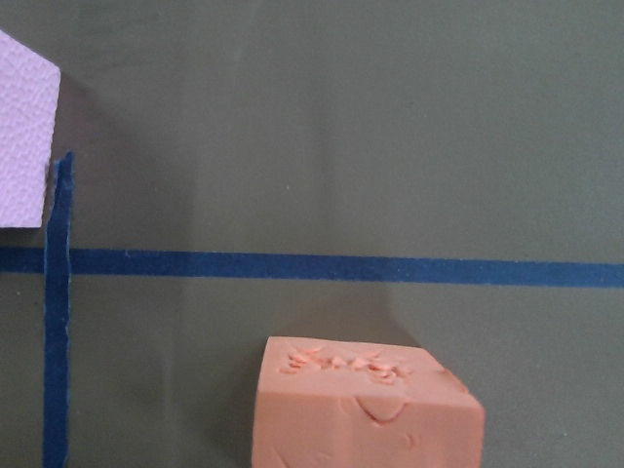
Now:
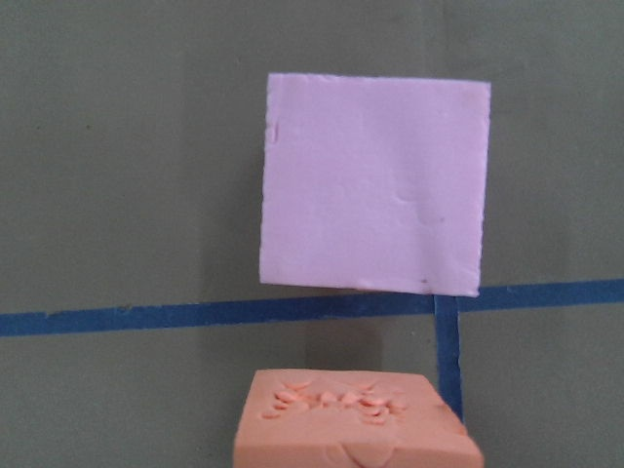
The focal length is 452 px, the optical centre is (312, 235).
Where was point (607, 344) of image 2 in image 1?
[228, 321]
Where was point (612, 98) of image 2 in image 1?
[250, 62]
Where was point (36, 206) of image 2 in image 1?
out of view
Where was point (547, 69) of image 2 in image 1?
[183, 24]
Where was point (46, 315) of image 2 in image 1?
out of view
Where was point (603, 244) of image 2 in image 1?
[230, 214]
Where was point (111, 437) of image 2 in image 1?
out of view
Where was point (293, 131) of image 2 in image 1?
out of view
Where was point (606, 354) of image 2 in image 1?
[226, 331]
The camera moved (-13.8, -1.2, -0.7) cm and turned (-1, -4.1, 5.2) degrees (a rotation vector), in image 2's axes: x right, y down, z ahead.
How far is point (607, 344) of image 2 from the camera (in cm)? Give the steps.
Same point in image 1: (228, 321)
Lens distortion: small
Without the rotation = (228, 321) rotated by (1, 4.1, -5.2) degrees = (269, 318)
Shift in x = 269 - 607 = -338 px
Pixels from centre = 269 - 312 = -43 px
Depth = (focal length * move right - pixels from centre * move ahead) / shift = (452 * (-13.8) - (-43) * (-0.7)) / (-338) = (-6237.6 - 30.1) / (-338) = -6267.7 / (-338) = 18.5 cm
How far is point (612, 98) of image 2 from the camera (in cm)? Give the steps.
Same point in image 1: (250, 62)
Lens distortion: small
Without the rotation = (250, 62) rotated by (1, 4.1, -5.2) degrees = (267, 59)
Shift in x = 267 - 612 = -345 px
Pixels from centre = 267 - 312 = -45 px
Depth = (focal length * move right - pixels from centre * move ahead) / shift = (452 * (-13.8) - (-45) * (-0.7)) / (-345) = (-6237.6 - 31.5) / (-345) = -6269.1 / (-345) = 18.2 cm
